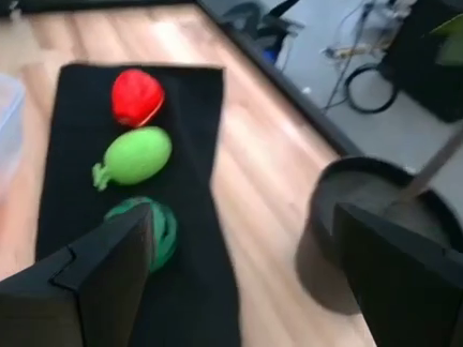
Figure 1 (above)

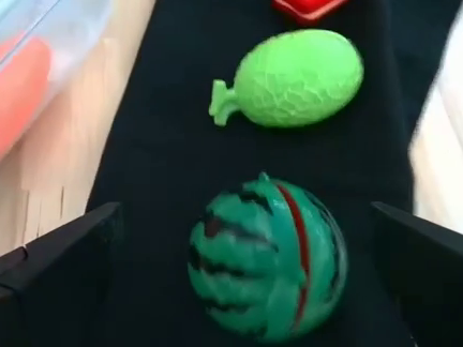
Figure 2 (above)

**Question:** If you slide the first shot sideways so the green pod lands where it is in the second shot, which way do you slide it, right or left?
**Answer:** right

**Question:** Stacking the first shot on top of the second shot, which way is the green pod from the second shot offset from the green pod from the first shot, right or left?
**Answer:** right

